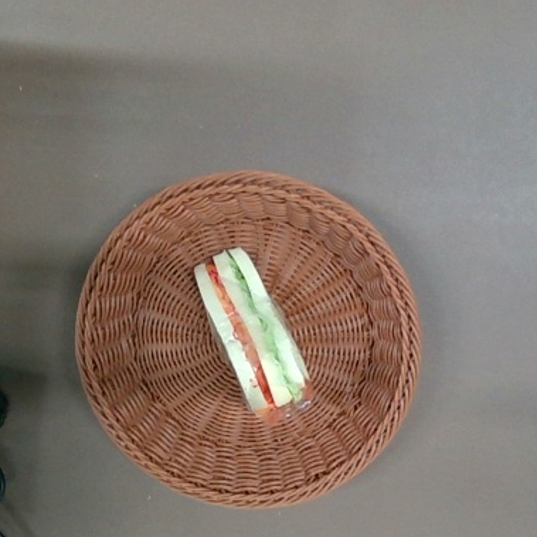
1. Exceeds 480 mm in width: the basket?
nope
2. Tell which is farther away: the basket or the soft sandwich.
the basket
